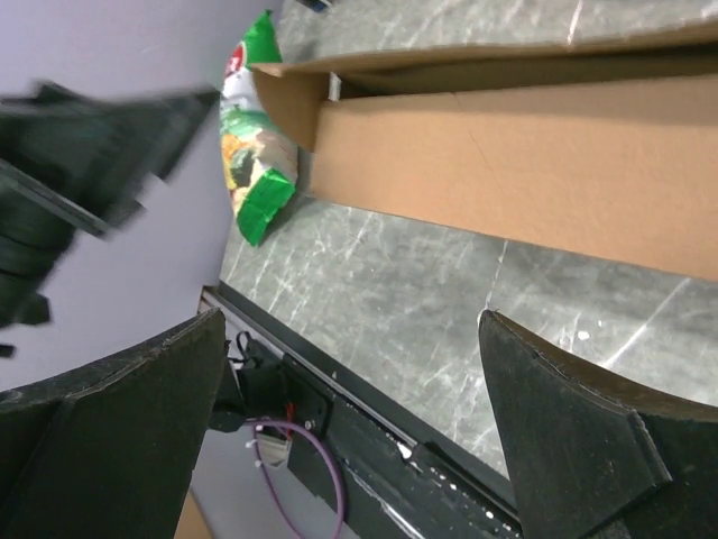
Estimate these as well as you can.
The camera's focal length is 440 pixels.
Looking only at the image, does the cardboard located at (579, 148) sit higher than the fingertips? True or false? true
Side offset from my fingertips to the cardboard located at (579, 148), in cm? right 8.4 cm
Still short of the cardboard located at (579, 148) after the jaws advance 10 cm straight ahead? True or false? false
